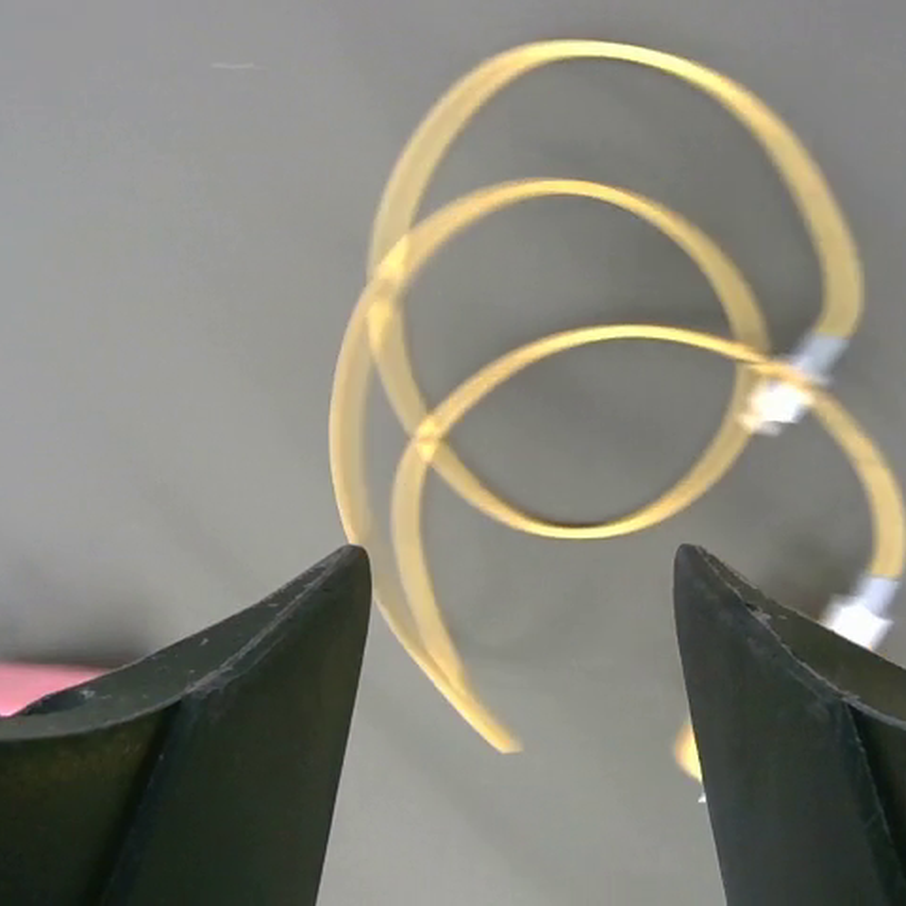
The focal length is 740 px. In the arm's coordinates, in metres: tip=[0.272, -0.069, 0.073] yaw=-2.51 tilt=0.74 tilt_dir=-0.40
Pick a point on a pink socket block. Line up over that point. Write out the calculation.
Pink socket block: at (4, 689)
Where the gripper would land: (620, 481)
Offset right in the picture ≈ -0.257 m
Offset up in the picture ≈ -0.116 m
Picture right, in the arm's axes = (cos(yaw), sin(yaw)) = (cos(-2.51), sin(-2.51)) = (-0.807, -0.590)
Picture up, in the arm's axes = (-sin(yaw), cos(yaw)) = (0.590, -0.807)
Move = offset right × picture right + offset up × picture up = -0.257 × (-0.807, -0.590) + (-0.116) × (0.590, -0.807) = (0.139, 0.245) m
New position = tip + move = (0.272, -0.069) + (0.139, 0.245) = (0.411, 0.176) m
Distance to move = √(0.139² + 0.245²) = 0.282 m
Lined up to begin with (within 0.02 m)? 0.282 ≥ 0.02, so no
